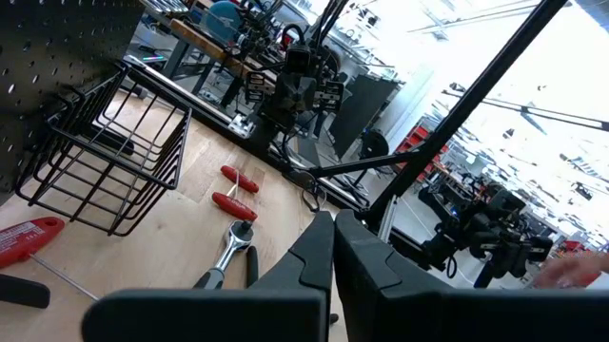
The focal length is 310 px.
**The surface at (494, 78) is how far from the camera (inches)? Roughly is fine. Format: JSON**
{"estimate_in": 26}

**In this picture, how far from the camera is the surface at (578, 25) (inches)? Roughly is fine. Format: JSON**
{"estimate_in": 130}

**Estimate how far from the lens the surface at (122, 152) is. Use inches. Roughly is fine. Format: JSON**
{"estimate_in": 16}

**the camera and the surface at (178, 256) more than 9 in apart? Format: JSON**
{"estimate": true}

